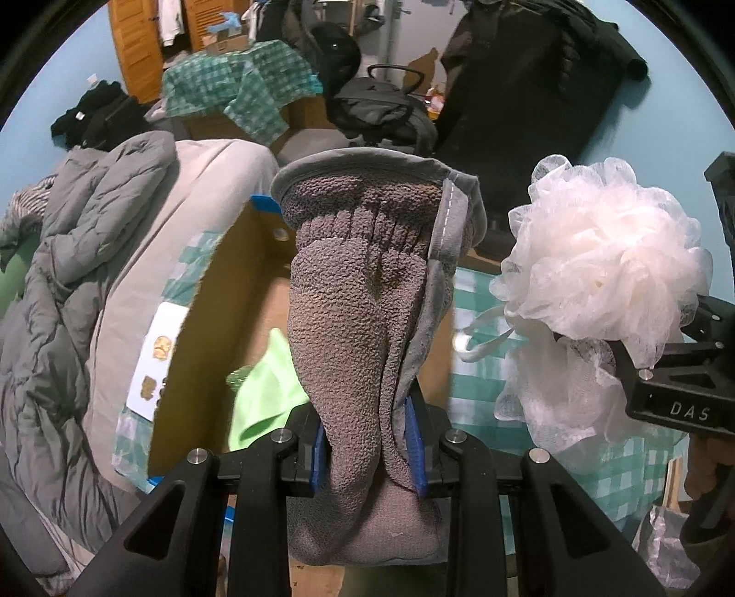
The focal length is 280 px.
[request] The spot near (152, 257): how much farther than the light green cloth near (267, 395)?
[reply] ~40.8 centimeters
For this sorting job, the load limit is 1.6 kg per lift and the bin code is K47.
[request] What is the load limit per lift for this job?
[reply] 1.6 kg per lift
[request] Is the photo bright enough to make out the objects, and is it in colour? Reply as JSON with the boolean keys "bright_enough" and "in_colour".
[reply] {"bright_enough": true, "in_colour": true}
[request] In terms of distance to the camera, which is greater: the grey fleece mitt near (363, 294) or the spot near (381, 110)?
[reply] the spot near (381, 110)
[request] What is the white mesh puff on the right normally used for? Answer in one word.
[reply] Bathing
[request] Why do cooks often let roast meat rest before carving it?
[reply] Resting helps the meat keep more of its juices when it is cut.
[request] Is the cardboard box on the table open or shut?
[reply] It is open
